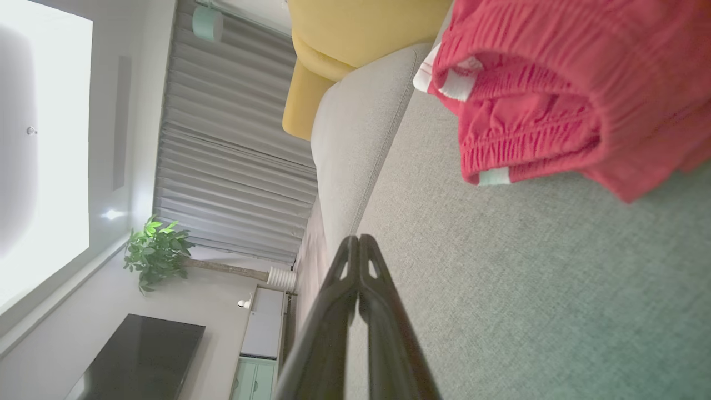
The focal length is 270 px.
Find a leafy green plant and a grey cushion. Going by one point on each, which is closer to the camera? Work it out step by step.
Leafy green plant: at (156, 253), depth ≈ 300.1 cm
Grey cushion: at (371, 86), depth ≈ 66.5 cm
Depths: 66.5 < 300.1
Answer: grey cushion
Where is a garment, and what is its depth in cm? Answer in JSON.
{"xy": [571, 78], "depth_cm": 7.3}
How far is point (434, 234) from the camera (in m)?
0.214
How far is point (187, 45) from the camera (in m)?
2.998
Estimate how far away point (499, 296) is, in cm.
14.7
